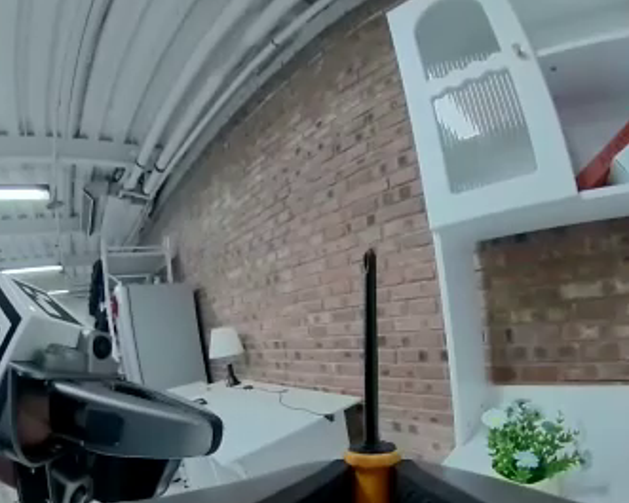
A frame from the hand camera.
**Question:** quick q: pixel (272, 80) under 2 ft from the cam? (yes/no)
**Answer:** No.

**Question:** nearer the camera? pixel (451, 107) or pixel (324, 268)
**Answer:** pixel (451, 107)

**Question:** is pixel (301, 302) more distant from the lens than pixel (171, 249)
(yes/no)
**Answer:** No.

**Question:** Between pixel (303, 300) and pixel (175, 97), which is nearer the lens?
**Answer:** pixel (303, 300)

